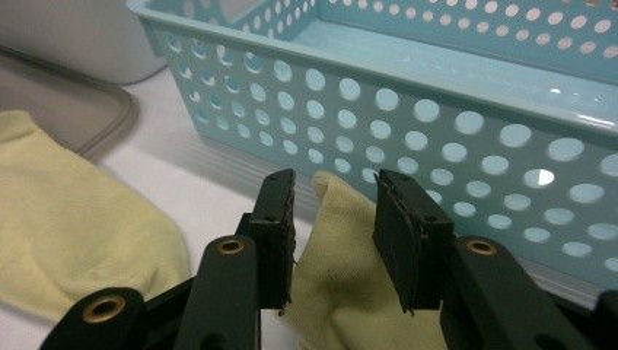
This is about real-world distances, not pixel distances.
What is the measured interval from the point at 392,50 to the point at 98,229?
25.2 centimetres

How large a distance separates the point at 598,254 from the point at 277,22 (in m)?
0.24

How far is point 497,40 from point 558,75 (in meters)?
0.05

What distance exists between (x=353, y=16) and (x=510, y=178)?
0.769 ft

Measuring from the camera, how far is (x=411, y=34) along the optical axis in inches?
11.13

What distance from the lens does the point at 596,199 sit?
10.9 centimetres

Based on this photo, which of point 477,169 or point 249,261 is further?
point 477,169

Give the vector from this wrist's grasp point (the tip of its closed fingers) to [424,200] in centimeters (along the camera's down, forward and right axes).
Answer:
(0.0, -3.5, 2.0)

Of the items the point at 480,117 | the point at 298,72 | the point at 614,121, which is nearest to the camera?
the point at 480,117

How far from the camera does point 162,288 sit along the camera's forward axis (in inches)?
5.15

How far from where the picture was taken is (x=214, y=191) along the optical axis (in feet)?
0.58

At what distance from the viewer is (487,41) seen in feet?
0.85

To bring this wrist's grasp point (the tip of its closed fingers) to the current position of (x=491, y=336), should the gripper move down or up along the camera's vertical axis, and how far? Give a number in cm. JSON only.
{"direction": "down", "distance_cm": 1.9}

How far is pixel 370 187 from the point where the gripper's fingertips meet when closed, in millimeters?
53

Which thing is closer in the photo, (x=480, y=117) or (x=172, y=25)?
(x=480, y=117)

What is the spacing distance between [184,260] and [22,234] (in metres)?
0.08

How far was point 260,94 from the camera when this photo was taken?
0.15 meters

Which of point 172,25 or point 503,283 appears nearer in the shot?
point 503,283

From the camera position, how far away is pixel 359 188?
6.51 inches

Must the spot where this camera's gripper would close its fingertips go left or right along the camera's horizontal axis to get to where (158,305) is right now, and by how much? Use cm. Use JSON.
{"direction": "left", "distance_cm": 3.7}

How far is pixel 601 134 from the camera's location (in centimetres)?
9.3

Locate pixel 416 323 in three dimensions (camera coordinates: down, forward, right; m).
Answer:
(0.047, 0.100, 0.034)

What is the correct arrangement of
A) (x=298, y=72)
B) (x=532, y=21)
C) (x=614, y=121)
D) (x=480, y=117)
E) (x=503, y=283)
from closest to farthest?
(x=503, y=283), (x=480, y=117), (x=298, y=72), (x=614, y=121), (x=532, y=21)

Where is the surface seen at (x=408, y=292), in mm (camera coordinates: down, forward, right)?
(27, 73, 23)

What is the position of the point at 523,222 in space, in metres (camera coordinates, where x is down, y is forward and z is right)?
(0.020, 0.130, 0.089)

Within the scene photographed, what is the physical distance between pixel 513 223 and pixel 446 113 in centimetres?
6.1

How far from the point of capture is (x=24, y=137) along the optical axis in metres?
0.20
